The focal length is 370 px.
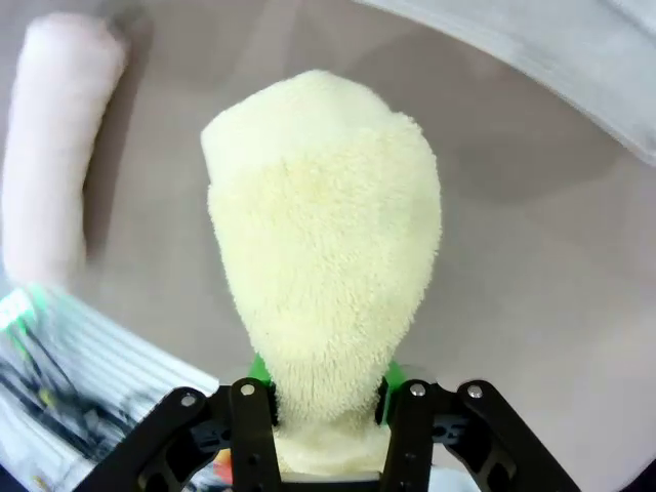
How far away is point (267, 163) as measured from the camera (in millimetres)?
92

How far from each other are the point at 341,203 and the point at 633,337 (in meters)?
0.307

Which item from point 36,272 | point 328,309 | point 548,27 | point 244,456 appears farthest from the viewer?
point 36,272

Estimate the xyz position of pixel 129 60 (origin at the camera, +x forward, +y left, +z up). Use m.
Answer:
(0.225, 0.149, 0.143)

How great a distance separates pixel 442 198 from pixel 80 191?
25.8cm

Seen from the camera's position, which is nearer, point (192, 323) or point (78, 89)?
point (78, 89)

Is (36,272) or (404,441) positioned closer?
(404,441)

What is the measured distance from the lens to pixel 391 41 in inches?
7.83

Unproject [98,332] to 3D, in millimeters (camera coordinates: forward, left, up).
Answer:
(511, 369, -128)

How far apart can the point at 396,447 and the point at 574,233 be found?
0.214 metres

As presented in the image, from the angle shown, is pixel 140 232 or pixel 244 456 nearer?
pixel 244 456

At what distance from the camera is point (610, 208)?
20.9cm

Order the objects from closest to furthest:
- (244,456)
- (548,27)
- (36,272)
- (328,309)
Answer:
(244,456) → (328,309) → (548,27) → (36,272)

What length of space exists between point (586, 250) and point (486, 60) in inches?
5.83

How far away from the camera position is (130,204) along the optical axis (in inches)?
10.40

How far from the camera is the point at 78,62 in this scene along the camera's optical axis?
0.176 meters

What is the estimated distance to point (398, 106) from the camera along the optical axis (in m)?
0.212

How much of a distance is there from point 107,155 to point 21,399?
0.788 metres

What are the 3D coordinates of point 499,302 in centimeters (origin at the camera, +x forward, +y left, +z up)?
(24.5, -12.2, -3.6)

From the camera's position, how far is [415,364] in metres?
0.271

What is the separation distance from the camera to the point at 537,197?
0.217m

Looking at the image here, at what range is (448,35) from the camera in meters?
0.191

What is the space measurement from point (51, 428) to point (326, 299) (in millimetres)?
929
